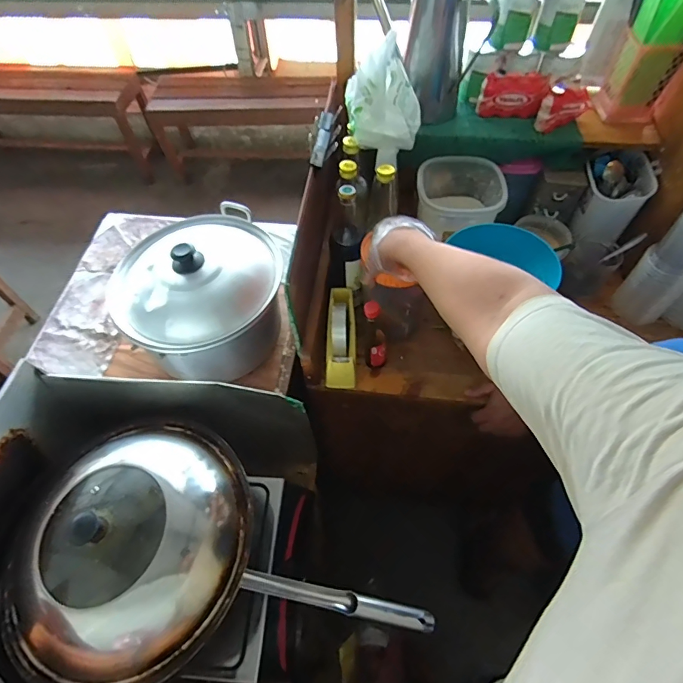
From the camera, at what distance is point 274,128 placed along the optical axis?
2317 millimetres

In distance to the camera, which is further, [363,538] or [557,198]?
[363,538]

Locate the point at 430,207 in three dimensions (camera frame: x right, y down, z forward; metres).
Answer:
(0.167, -0.253, 0.818)

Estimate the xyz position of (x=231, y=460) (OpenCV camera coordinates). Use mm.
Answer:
(-152, 164, 599)

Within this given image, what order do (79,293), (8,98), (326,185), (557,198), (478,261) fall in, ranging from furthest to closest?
(8,98) → (79,293) → (557,198) → (326,185) → (478,261)

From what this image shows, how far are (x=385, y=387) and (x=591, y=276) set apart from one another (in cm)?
47.2

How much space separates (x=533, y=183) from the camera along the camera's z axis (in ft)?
2.962

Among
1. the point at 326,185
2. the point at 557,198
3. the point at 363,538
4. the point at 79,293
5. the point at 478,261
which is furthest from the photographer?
the point at 363,538

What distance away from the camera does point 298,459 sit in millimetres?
853

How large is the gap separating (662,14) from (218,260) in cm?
91.3

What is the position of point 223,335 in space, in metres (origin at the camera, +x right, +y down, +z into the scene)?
(-0.226, -0.011, 0.831)

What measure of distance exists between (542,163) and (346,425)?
2.600 feet

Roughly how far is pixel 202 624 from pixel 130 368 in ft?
1.918

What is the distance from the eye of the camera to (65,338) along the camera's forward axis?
0.975 m

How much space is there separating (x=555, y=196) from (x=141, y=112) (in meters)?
2.256

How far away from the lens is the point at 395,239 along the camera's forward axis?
60.8cm

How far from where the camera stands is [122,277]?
79.6 cm

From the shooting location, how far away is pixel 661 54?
772 mm

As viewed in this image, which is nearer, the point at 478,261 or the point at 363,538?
the point at 478,261

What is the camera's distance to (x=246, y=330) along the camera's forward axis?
0.860m

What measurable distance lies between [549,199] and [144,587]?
998mm

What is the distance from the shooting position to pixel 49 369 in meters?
0.938

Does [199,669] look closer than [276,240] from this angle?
Yes
